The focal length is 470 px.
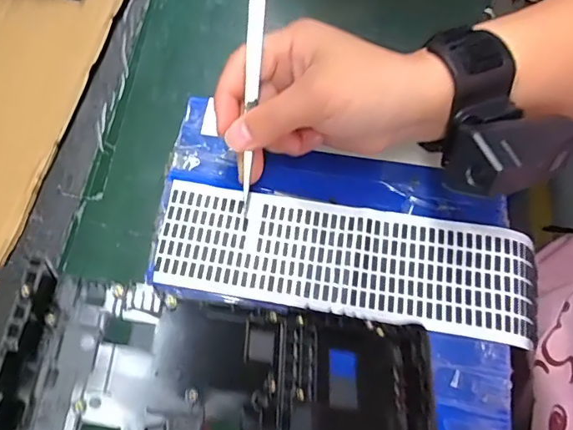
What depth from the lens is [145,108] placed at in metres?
0.320

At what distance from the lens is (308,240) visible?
0.280m

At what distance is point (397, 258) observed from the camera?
279mm

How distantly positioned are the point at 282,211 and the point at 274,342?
0.403 feet

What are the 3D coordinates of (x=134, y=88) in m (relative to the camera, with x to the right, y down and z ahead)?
(-0.110, -0.091, 0.325)

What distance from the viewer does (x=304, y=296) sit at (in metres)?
0.267

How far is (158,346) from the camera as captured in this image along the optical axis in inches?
6.42

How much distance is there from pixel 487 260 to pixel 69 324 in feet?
0.743

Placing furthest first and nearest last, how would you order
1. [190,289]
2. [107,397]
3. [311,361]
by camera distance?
[190,289] → [311,361] → [107,397]

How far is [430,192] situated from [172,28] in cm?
22.2

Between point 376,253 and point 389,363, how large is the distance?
0.340 ft

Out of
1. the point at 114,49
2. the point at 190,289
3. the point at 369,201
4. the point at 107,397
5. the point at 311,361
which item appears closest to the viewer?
the point at 107,397

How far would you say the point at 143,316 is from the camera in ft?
0.546

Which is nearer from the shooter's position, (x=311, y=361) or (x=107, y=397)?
(x=107, y=397)

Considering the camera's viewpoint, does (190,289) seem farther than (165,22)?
No

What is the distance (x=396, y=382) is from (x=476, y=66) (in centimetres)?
16.0

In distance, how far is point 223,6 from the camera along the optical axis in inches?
14.15

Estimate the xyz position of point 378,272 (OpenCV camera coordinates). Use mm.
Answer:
(51, 33, 275)

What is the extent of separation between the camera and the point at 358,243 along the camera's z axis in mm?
279

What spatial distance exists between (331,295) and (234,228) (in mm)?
68

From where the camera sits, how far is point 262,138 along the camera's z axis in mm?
247

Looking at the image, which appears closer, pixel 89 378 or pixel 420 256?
pixel 89 378

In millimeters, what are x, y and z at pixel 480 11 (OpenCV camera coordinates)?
(146, -156, 382)
